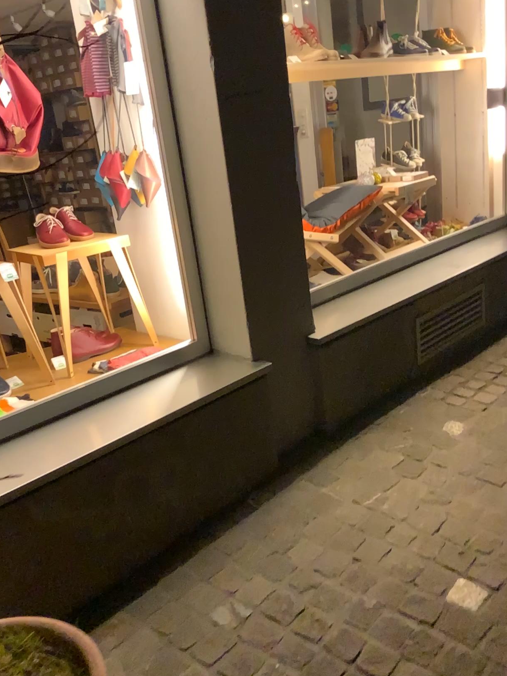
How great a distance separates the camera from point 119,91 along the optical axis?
95.3 inches

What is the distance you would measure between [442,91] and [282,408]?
2679 millimetres

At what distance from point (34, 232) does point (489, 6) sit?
288 cm

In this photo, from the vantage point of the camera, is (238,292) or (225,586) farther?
(238,292)

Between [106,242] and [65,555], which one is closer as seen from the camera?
[65,555]

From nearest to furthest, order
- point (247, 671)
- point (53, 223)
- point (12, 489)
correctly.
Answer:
1. point (12, 489)
2. point (247, 671)
3. point (53, 223)

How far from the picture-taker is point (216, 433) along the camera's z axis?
2260 millimetres

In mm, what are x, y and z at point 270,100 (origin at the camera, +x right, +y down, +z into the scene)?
(56, -812, 2287)

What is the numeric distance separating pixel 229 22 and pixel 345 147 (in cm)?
262

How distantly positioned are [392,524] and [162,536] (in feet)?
2.42

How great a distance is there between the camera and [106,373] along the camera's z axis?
2.35 m

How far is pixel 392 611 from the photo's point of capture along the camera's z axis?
1.78 m

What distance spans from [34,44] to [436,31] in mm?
2544

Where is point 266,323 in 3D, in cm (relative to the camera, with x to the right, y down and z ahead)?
(5, -5, 245)

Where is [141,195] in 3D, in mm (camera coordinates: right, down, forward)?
(-438, -559, 2612)

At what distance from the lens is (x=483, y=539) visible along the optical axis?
1.99 meters

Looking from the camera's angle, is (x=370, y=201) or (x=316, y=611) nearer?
(x=316, y=611)

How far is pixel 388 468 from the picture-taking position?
95.4 inches

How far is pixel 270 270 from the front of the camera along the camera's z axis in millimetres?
2415

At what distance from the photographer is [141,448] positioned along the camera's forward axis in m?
2.02

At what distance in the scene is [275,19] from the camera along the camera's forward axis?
7.45 ft

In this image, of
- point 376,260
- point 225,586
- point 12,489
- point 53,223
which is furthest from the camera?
point 376,260

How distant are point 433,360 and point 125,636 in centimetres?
195
